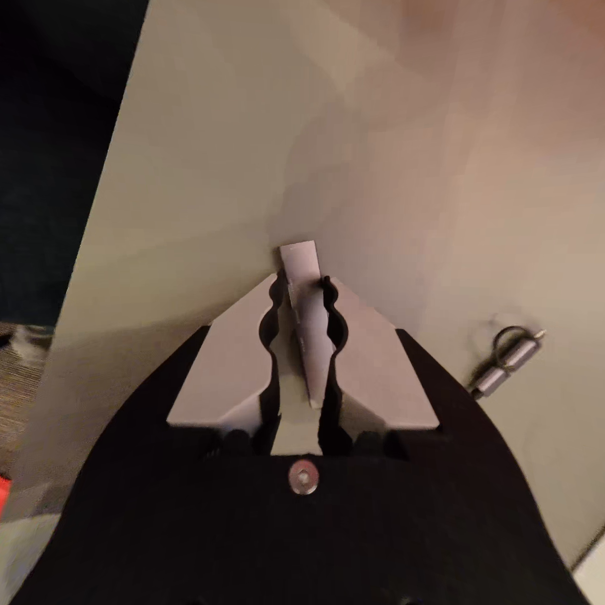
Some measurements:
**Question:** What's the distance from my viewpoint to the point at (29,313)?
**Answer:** Roughly 0.214 meters.

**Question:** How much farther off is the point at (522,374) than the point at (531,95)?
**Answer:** 0.035 meters farther.

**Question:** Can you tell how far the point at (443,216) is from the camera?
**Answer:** Roughly 0.156 meters from the viewpoint.

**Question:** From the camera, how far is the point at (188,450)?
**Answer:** I'd estimate 0.057 meters.

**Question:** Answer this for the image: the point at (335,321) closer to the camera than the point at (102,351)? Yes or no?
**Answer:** yes

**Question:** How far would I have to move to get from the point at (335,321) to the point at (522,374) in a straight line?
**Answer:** I get 0.169 meters.

